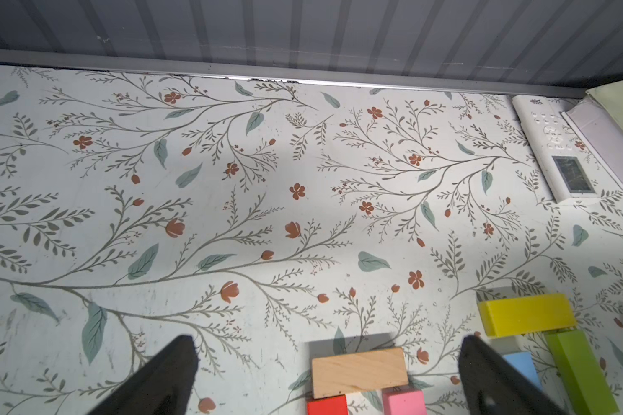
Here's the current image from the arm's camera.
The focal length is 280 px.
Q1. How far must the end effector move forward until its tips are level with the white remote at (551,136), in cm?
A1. 29.7 cm.

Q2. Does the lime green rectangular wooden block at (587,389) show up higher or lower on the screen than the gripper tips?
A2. Lower.

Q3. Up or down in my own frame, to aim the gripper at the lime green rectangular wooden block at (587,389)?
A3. Down.

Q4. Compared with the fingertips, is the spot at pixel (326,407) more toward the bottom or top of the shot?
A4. Bottom.

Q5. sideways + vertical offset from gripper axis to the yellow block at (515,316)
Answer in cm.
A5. Right by 17.4 cm, down by 12.8 cm.

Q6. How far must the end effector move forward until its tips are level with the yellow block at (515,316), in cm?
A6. 12.0 cm.

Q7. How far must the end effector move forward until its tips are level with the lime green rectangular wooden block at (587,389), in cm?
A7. 8.0 cm.

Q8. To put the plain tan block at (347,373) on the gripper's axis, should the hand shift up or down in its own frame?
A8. Down.

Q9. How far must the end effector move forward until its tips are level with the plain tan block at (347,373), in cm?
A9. 7.1 cm.

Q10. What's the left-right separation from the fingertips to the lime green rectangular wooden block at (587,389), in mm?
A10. Right by 225 mm.

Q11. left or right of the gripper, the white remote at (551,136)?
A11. Right.

